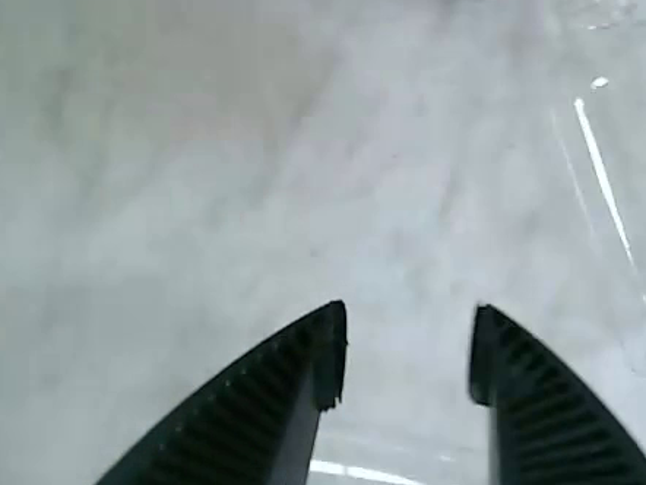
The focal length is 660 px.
distance from camera to the spot at (466, 178) - 201 mm
distance from camera to the spot at (192, 82) - 189 mm
distance from camera to the spot at (538, 136) - 205 mm
distance from camera to the spot at (443, 453) - 197 mm
distance from camera to the spot at (241, 102) - 191 mm
distance from camera to the spot at (541, 479) - 87 mm
the spot at (431, 12) distance from lens - 200 mm
